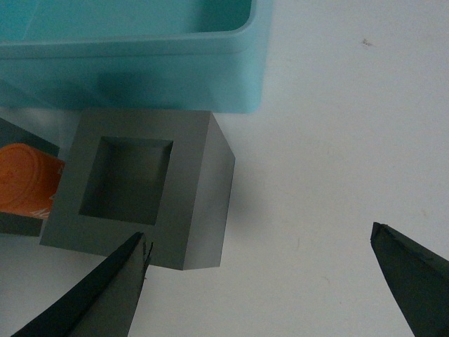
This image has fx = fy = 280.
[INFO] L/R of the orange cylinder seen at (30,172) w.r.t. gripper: Left
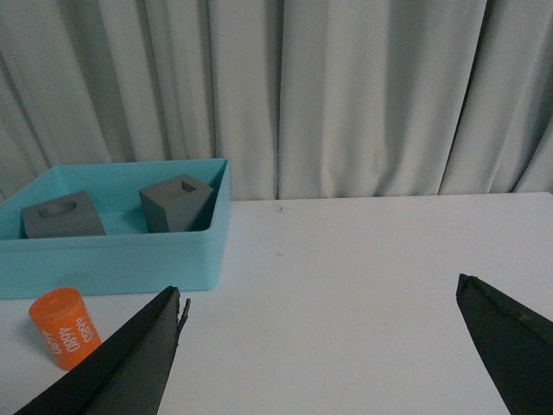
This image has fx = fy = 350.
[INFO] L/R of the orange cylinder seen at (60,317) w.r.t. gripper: Left
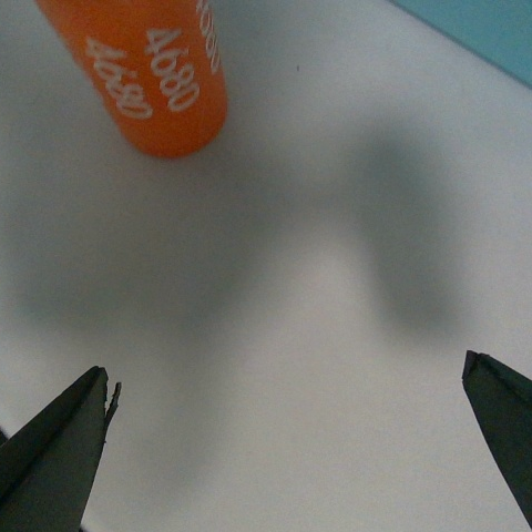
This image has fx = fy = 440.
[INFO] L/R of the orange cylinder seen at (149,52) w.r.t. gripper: Left
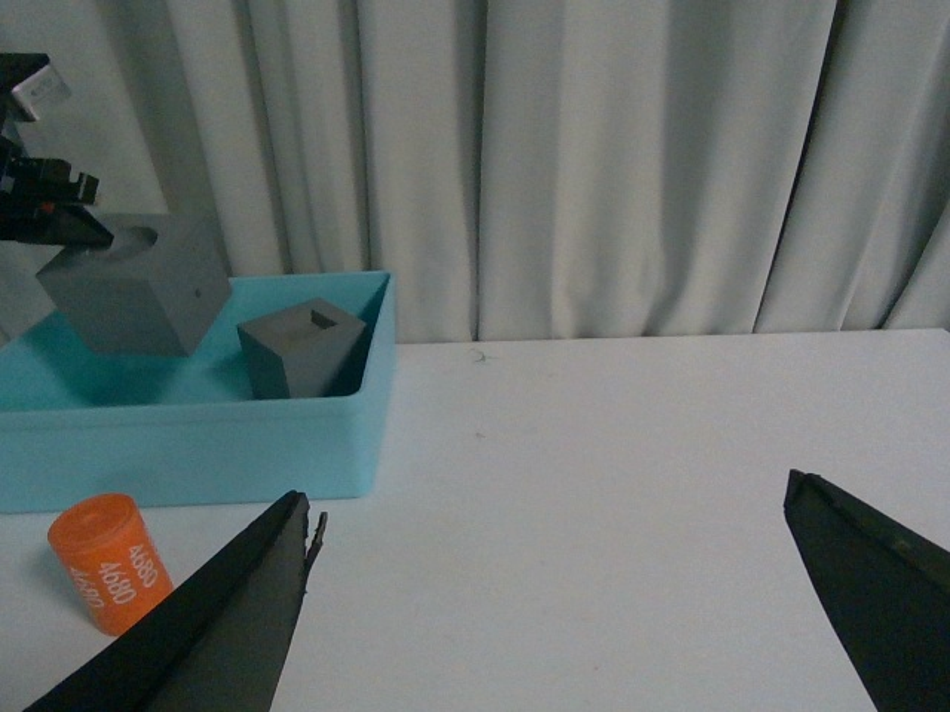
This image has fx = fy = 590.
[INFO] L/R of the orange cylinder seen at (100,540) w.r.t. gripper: Left
